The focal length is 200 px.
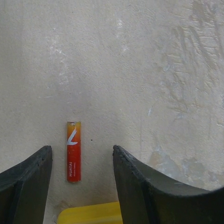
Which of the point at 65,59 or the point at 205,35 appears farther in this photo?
the point at 205,35

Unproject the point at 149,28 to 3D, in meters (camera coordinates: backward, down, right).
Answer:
(-0.169, -0.067, 0.030)

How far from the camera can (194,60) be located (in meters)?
0.17

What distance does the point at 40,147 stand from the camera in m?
0.15

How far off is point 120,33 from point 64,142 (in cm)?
9.7

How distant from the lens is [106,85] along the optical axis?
160mm

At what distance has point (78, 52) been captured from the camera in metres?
0.16

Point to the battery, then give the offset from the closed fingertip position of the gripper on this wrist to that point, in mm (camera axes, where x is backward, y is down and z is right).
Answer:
(73, 151), offset (3, 0, -6)

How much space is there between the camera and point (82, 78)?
0.512ft

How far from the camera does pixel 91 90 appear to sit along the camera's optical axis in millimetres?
157

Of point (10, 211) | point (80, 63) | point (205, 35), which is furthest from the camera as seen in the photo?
point (205, 35)

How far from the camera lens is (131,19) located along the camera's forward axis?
0.547 ft

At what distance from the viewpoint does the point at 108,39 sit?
0.16 m

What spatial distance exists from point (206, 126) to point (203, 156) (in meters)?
0.02

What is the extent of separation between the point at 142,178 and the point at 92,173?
7.6 centimetres

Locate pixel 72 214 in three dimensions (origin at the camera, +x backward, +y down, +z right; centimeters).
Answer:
(-13.8, 7.1, -2.8)

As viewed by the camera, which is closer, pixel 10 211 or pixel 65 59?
pixel 10 211

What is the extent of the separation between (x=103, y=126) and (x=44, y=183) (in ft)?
0.21
